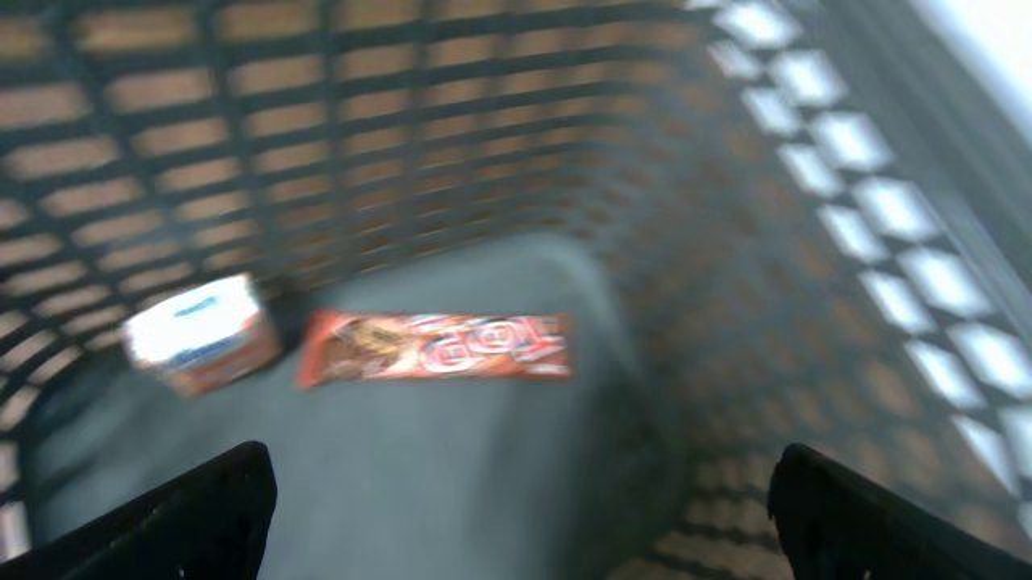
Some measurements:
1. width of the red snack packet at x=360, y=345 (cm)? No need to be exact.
Roughly 4 centimetres.
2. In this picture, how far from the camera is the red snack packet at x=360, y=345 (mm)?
Around 328 millimetres.
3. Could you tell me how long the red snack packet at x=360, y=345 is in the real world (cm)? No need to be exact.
My estimate is 17 centimetres.
